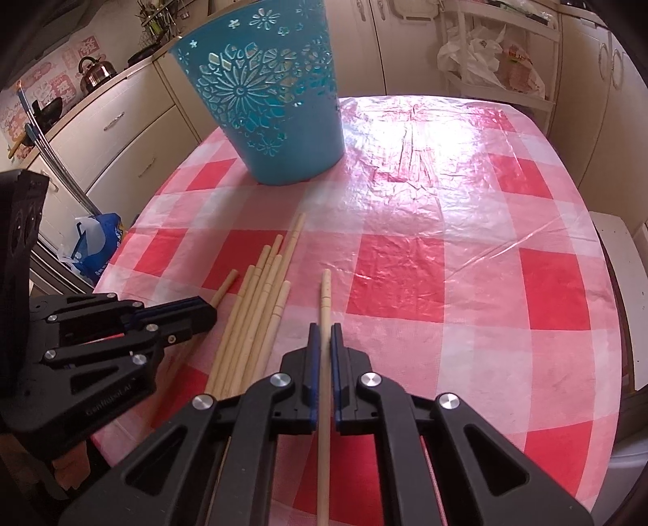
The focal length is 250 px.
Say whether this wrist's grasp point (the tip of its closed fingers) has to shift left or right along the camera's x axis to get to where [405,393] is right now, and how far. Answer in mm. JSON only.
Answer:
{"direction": "right", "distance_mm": 25}

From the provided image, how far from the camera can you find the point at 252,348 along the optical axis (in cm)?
13.7

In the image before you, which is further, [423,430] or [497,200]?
[497,200]

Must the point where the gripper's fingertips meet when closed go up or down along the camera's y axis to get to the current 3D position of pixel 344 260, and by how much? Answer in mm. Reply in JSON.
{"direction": "up", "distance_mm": 43}

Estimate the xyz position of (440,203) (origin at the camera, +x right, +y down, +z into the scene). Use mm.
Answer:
(83, -49, 162)

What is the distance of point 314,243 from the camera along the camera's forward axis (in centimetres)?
16.9

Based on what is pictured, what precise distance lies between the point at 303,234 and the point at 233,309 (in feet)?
0.233

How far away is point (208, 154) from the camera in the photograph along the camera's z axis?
0.977 feet

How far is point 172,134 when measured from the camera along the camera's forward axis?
105.2 centimetres

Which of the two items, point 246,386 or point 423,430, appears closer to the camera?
point 423,430

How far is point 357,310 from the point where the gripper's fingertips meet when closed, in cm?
2.3

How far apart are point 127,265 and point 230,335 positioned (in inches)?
7.07

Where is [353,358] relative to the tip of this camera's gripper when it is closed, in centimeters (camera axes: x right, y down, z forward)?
(1.0, -0.2, -3.4)

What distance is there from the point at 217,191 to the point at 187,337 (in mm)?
171

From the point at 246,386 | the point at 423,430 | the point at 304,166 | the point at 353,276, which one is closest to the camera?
the point at 423,430

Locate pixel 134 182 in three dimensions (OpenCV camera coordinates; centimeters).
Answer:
(-95.0, -44.0, 90.7)

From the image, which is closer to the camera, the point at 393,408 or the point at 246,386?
the point at 393,408

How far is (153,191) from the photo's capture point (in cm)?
104.0

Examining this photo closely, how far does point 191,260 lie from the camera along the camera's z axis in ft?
0.624

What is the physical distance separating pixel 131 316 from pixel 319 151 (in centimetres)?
18.7

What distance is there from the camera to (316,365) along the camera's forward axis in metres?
0.090

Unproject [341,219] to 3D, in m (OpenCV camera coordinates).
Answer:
(0.011, -0.037, 0.176)

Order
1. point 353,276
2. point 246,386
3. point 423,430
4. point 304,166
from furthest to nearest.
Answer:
1. point 304,166
2. point 353,276
3. point 246,386
4. point 423,430

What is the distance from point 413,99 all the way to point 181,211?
32.3cm

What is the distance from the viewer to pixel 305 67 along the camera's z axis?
129 mm

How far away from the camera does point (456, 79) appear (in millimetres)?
520

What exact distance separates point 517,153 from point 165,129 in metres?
1.505
